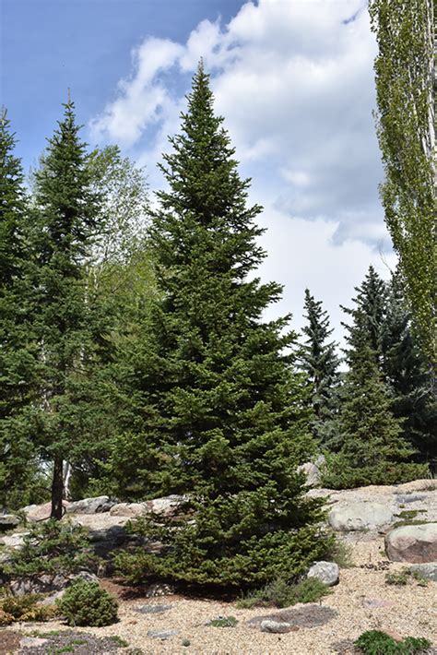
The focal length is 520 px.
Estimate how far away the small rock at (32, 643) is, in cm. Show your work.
Edges: (19, 643), (47, 642)
True size ~ 38.7 cm
Size in the image = sqrt((47 - 19)**2 + (643 - 642)**2) = 28 px
Depth = focal length * true size / size in the image = 520 * 38.7 / 28 = 718.7 cm
